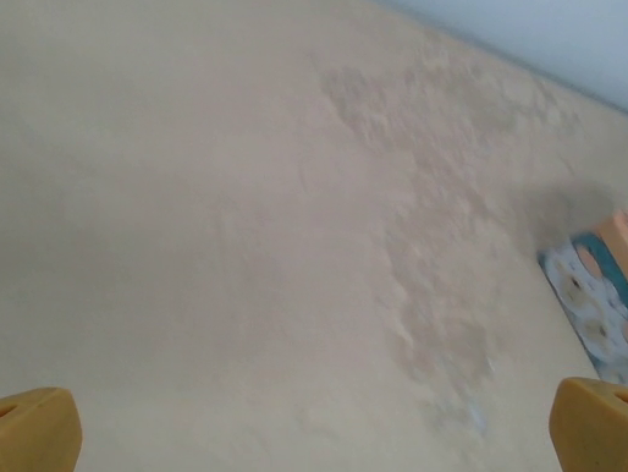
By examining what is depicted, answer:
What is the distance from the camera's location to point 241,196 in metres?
0.295

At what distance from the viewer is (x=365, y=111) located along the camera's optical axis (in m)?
0.394

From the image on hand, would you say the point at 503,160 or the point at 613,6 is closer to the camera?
the point at 503,160

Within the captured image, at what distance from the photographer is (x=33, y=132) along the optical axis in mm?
248

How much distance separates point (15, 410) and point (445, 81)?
0.476m

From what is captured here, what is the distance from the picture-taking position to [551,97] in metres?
0.586

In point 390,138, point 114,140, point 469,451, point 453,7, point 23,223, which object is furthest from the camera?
point 453,7

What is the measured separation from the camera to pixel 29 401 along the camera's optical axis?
8.3cm

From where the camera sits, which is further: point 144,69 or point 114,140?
point 144,69

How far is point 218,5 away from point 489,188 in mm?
277

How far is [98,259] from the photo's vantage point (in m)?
0.235

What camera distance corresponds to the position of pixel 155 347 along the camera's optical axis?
9.04 inches

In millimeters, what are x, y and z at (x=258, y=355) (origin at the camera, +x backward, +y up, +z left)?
(-254, -63, 30)

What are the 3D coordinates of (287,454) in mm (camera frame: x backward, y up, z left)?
(-238, -109, 13)

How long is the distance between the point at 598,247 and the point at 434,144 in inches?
6.05

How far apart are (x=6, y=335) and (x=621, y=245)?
397mm

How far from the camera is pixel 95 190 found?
0.821 feet

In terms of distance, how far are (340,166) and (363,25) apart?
0.608 feet

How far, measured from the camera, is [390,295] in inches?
12.47

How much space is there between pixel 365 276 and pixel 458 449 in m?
0.118

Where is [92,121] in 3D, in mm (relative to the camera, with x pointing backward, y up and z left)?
(-267, 65, 127)

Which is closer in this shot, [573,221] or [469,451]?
[469,451]

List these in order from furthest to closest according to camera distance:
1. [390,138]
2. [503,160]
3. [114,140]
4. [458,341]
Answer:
[503,160] → [390,138] → [458,341] → [114,140]
